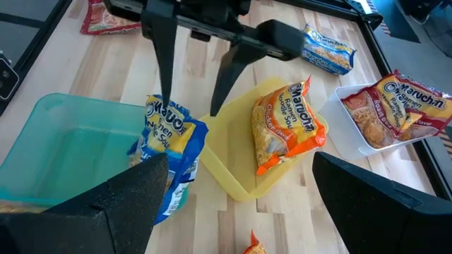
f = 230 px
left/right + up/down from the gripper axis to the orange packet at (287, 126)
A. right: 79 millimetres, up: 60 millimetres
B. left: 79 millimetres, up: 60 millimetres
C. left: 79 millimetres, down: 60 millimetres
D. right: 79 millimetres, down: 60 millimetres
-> D. right: 79 millimetres, down: 60 millimetres
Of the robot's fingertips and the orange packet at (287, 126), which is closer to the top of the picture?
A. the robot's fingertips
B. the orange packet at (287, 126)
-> B. the orange packet at (287, 126)
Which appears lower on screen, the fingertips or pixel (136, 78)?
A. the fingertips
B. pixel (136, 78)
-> A. the fingertips
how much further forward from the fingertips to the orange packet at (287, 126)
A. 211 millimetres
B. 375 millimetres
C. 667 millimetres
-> A. 211 millimetres
